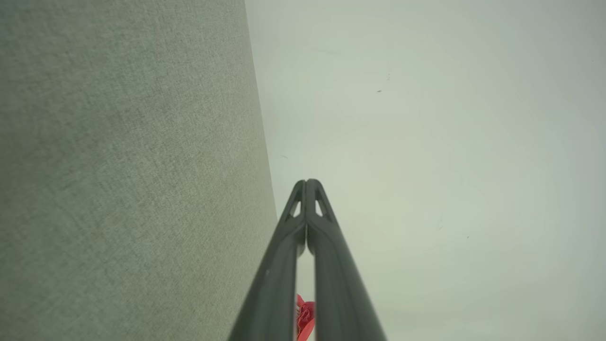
Q: What's the camera depth reading for the surface at (357,25) in cm?
A: 41.3 cm
